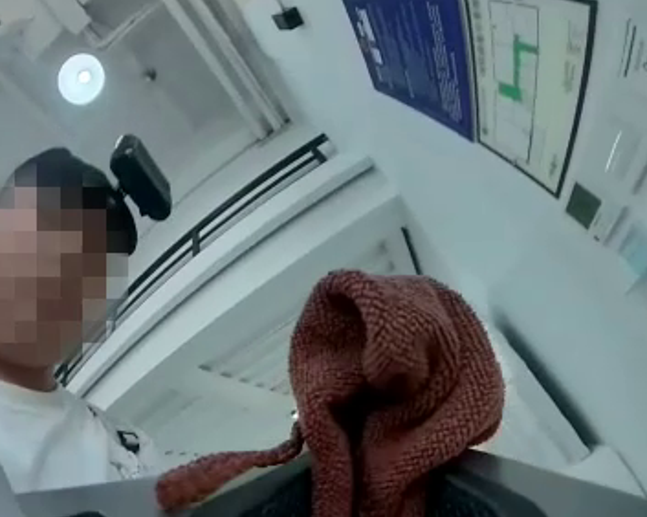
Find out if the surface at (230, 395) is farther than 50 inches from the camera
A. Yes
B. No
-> A.
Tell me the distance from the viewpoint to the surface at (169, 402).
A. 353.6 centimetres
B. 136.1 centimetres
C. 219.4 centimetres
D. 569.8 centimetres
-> C.
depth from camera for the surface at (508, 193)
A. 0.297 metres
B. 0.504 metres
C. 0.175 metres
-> B.
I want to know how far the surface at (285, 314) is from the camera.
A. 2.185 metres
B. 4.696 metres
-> A.
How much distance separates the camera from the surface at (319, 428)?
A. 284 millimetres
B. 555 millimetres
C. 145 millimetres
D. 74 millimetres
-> D.
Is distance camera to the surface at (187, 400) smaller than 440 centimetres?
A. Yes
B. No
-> A.
